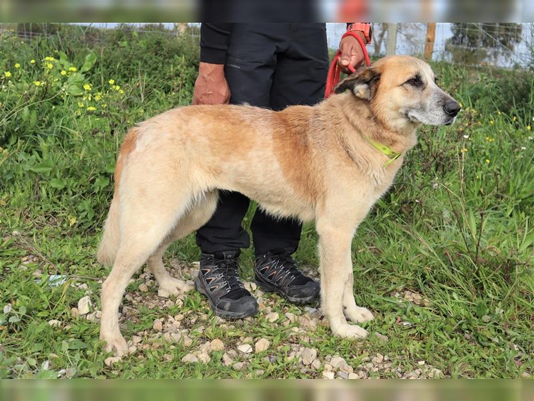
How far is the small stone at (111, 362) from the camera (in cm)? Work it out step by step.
Edges: (106, 365), (120, 357)
Real size ≈ 8.4 cm
Size in the image = √((120 - 106)² + (365 - 357)²) = 16 px
Focal length ≈ 520 px
Depth = focal length · real size / size in the image = 520 · 8.4 / 16 = 273.0 cm
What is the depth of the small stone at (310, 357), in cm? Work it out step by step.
Edges: (307, 347), (307, 365)
Real size ≈ 9.5 cm
Size in the image = 365 - 347 = 18 px
Depth = focal length · real size / size in the image = 520 · 9.5 / 18 = 274.4 cm
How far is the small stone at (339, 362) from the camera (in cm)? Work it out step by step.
Edges: (329, 362), (346, 362)
Real size ≈ 9.1 cm
Size in the image = 346 - 329 = 17 px
Depth = focal length · real size / size in the image = 520 · 9.1 / 17 = 278.4 cm
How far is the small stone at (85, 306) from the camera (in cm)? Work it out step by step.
Edges: (84, 296), (84, 314)
Real size ≈ 11.1 cm
Size in the image = 314 - 296 = 18 px
Depth = focal length · real size / size in the image = 520 · 11.1 / 18 = 320.7 cm
